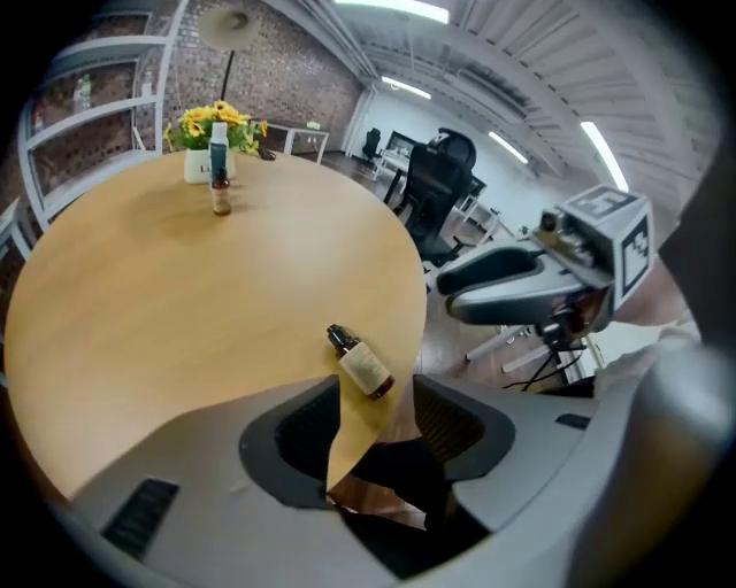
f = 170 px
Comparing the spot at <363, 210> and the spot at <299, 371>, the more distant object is the spot at <363, 210>.
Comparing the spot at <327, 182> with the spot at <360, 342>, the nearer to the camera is the spot at <360, 342>.
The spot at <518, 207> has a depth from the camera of 407.9 cm.
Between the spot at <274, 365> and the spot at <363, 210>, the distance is 41.2 cm.
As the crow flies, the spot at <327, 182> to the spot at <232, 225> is 36.3 cm.
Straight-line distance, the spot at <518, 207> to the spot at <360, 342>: 647.1 cm.
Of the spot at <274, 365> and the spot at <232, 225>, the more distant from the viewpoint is the spot at <232, 225>.
